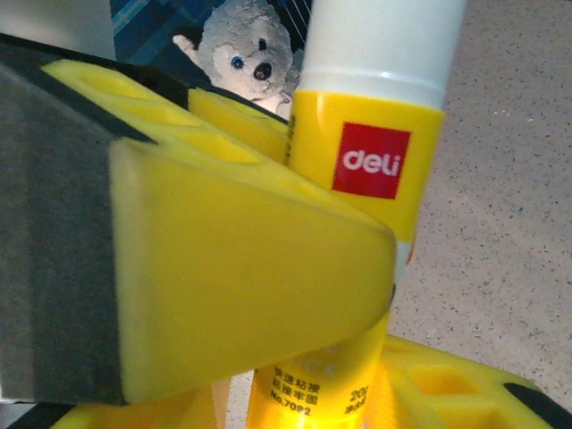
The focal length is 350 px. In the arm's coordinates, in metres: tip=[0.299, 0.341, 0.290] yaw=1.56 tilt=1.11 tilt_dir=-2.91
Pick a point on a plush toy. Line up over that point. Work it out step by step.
Plush toy: at (241, 49)
Where the gripper would land: (292, 348)
Gap right in the image: about -0.099 m
Gap up in the image: about 0.348 m
Image right, in the arm's axes = (cos(yaw), sin(yaw)) = (cos(1.56), sin(1.56)) = (0.011, 1.000)
Image up, in the arm's axes = (-sin(yaw), cos(yaw)) = (-1.000, 0.011)
Move = gap right * image right + gap up * image up = -0.099 * (0.011, 1.000) + 0.348 * (-1.000, 0.011) = (-0.349, -0.095) m
Target = tip + move = (0.299, 0.341) + (-0.349, -0.095) = (-0.050, 0.246) m
Length of the move = sqrt((-0.349)^2 + (-0.095)^2) = 0.362 m
Already lined up (within 0.02 m)? 0.362 >= 0.02, so no
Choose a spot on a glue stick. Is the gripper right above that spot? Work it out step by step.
Glue stick: at (368, 115)
Where the gripper would land: (292, 348)
Gap right in the image: about 0.039 m
Gap up in the image: about 0.015 m
Image right, in the arm's axes = (cos(yaw), sin(yaw)) = (cos(1.56), sin(1.56)) = (0.011, 1.000)
Image up, in the arm's axes = (-sin(yaw), cos(yaw)) = (-1.000, 0.011)
Move = gap right * image right + gap up * image up = 0.039 * (0.011, 1.000) + 0.015 * (-1.000, 0.011) = (-0.015, 0.039) m
Target = tip + move = (0.299, 0.341) + (-0.015, 0.039) = (0.284, 0.380) m
Length of the move = sqrt((-0.015)^2 + 0.039^2) = 0.042 m
Lined up (within 0.02 m)? 0.042 >= 0.02, so no
